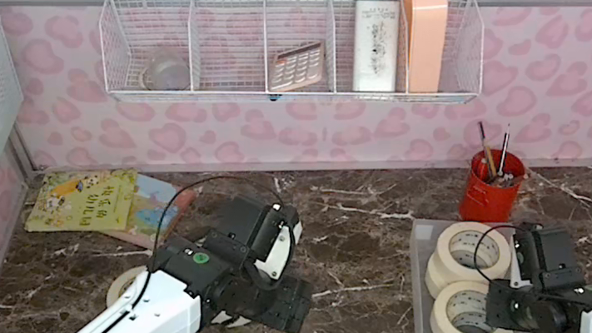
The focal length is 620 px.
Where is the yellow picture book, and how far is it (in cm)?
(69, 201), 117.9 cm
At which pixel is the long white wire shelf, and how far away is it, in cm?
(350, 32), 95.6 cm
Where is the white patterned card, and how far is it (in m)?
(375, 21), 0.937 m
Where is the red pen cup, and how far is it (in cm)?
(485, 198), 106.6 cm
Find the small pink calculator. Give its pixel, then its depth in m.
(297, 67), 0.962 m
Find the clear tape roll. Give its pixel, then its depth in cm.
(168, 68), 94.6 cm
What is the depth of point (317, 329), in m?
1.004
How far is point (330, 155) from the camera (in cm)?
126.1
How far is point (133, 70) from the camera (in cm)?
101.5
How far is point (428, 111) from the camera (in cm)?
117.9
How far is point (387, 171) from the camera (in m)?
1.234
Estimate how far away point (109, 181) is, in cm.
120.4
